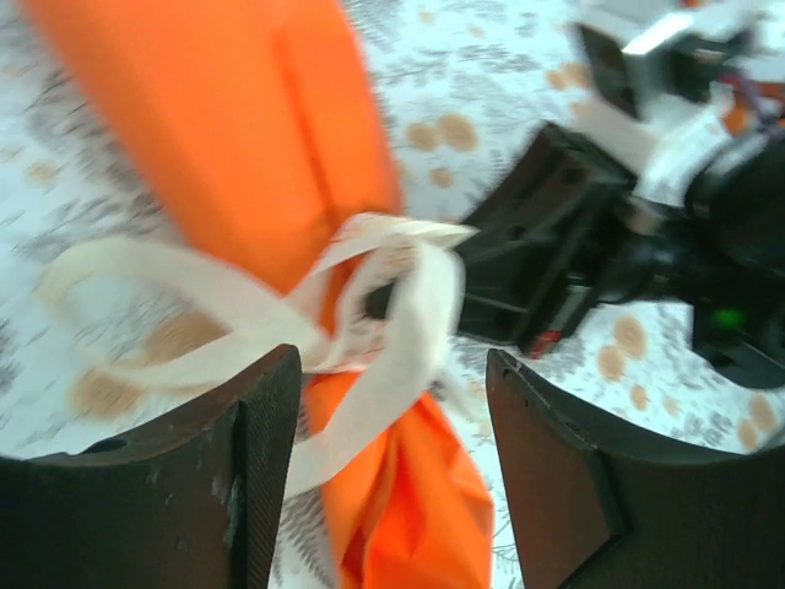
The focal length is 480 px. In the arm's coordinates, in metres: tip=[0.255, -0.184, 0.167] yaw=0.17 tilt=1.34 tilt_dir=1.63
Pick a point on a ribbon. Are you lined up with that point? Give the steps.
Ribbon: at (367, 295)
Going straight down, the gripper lands at: (282, 432)
Error right in the image ~ 0.015 m
Error up in the image ~ 0.052 m
Image right, in the arm's axes = (cos(yaw), sin(yaw)) = (cos(0.17), sin(0.17)) = (0.986, 0.169)
Image up, in the arm's axes = (-sin(yaw), cos(yaw)) = (-0.169, 0.986)
Move = error right * image right + error up * image up = 0.015 * (0.986, 0.169) + 0.052 * (-0.169, 0.986) = (0.006, 0.054) m
Target = tip + move = (0.255, -0.184) + (0.006, 0.054) = (0.261, -0.130) m
Length of the move = sqrt(0.006**2 + 0.054**2) = 0.054 m
Lined up (within 0.02 m)? 0.054 >= 0.02, so no
